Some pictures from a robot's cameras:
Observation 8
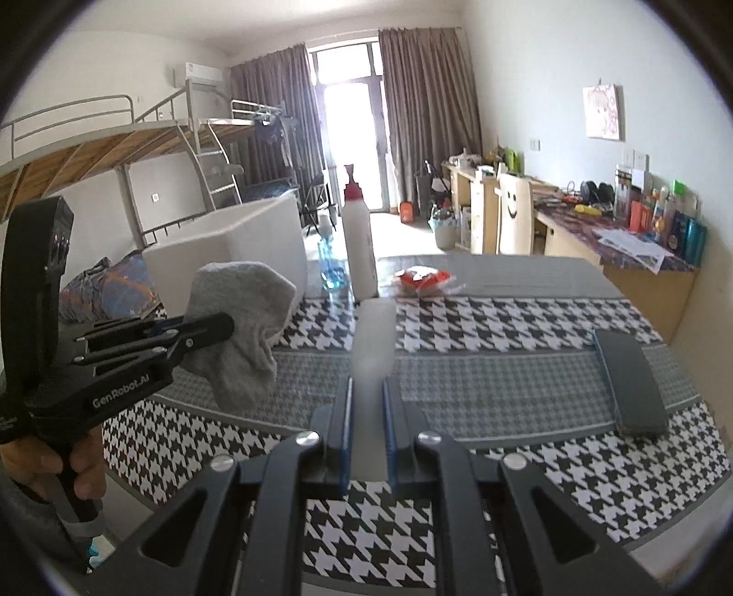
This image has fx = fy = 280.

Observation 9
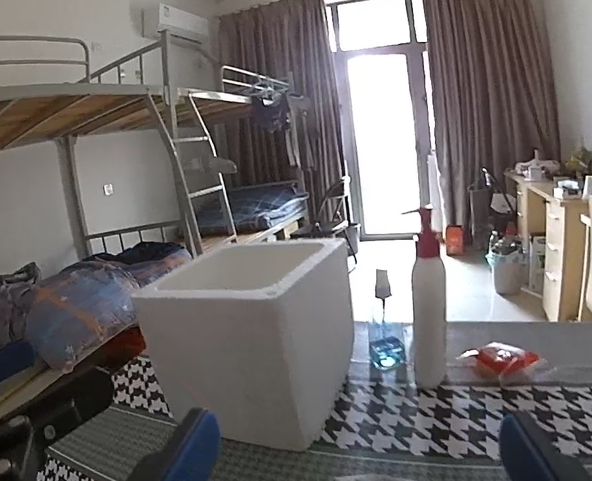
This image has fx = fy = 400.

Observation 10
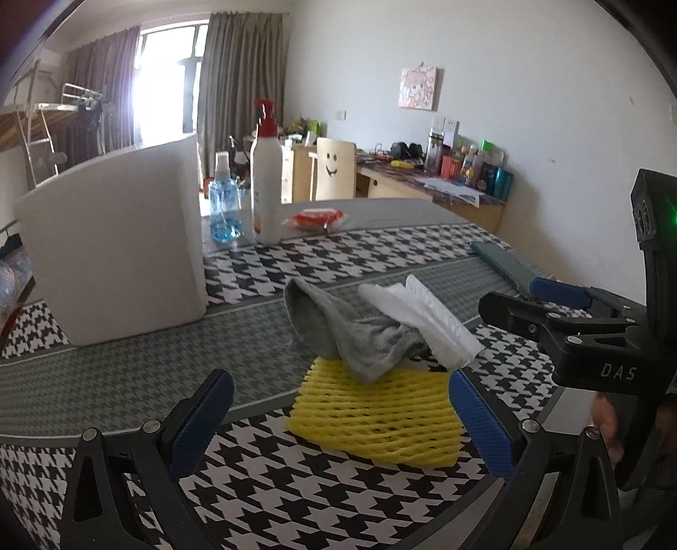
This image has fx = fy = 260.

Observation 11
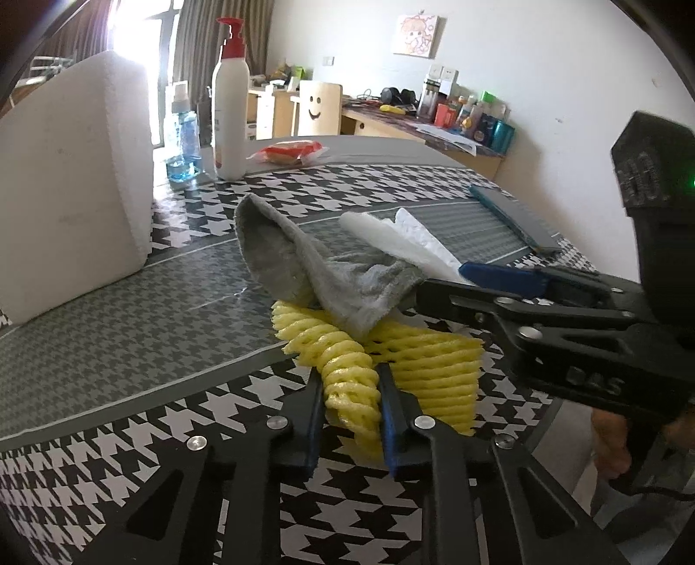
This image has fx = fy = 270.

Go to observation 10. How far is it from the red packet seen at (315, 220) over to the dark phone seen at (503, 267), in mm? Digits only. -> 306
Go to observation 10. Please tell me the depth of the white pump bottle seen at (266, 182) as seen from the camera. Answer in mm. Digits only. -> 297
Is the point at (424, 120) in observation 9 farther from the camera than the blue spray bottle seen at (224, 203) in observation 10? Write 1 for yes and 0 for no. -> 1
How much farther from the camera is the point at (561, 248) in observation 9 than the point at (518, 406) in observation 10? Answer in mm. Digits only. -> 1389
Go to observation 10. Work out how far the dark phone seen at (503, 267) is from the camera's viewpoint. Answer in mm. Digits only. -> 355
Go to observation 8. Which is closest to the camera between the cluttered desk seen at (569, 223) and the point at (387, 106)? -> cluttered desk seen at (569, 223)
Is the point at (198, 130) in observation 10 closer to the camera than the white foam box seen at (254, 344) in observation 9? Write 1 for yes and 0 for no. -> 0
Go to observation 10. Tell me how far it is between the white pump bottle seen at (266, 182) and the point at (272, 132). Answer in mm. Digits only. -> 67
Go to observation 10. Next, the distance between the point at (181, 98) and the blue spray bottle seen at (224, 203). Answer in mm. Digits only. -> 3710
